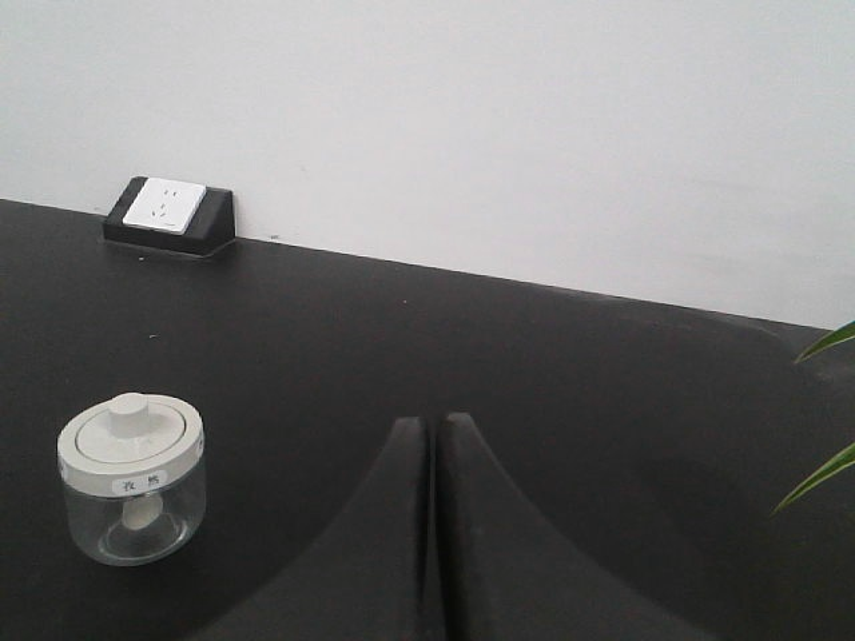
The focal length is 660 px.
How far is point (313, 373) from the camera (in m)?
0.638
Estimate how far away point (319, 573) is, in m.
0.071
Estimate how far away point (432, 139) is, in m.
0.846
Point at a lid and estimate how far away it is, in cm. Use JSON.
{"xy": [131, 444], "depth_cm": 39.5}
